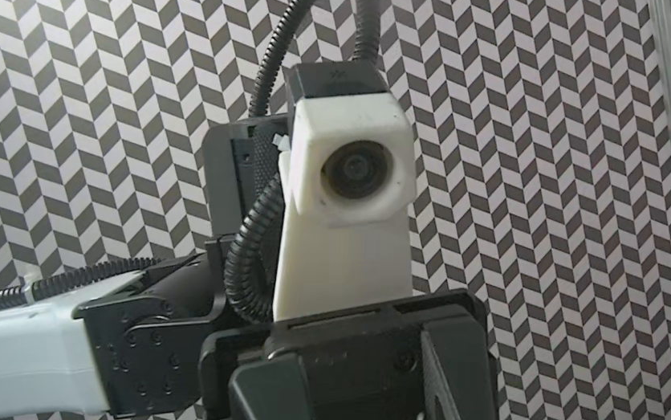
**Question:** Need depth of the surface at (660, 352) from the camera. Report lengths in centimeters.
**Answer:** 74.5 centimeters

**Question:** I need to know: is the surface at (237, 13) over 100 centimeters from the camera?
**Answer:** no

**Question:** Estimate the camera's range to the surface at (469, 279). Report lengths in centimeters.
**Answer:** 71.4 centimeters

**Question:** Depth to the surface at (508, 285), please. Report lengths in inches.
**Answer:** 28.2 inches

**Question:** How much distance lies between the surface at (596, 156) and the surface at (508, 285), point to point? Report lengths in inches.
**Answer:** 7.8 inches

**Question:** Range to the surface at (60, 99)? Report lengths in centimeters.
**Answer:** 64.8 centimeters

